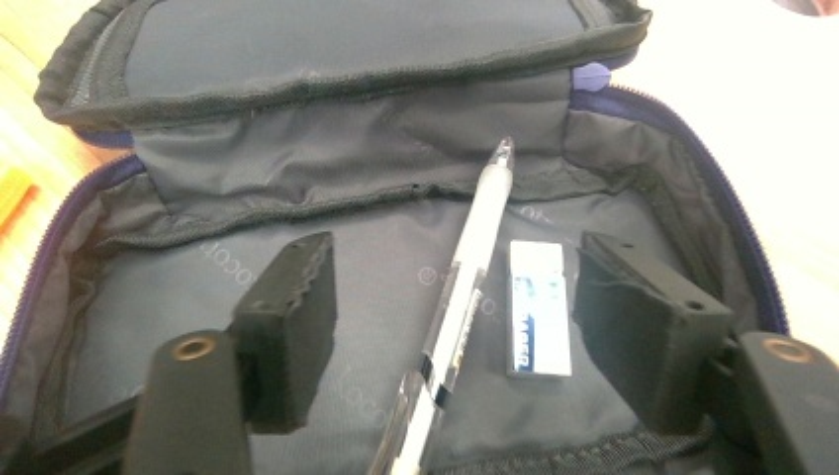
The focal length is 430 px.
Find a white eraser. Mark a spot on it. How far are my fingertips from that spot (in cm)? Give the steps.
Where the fingertips would meet: at (452, 262), depth ≈ 11.2 cm
White eraser: at (539, 305), depth ≈ 13.4 cm
Forward = object depth − fingertip depth = 13.4 − 11.2 = 2.2 cm
Right of the fingertips ≈ 2.9 cm
Down from the fingertips ≈ 1.5 cm
Straight-line distance = √(forward² + right² + down²) = √(2.2² + 2.9² + 1.5²) = 3.9 cm
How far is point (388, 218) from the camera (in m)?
0.157
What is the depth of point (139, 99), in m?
0.140
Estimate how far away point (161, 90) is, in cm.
14.7
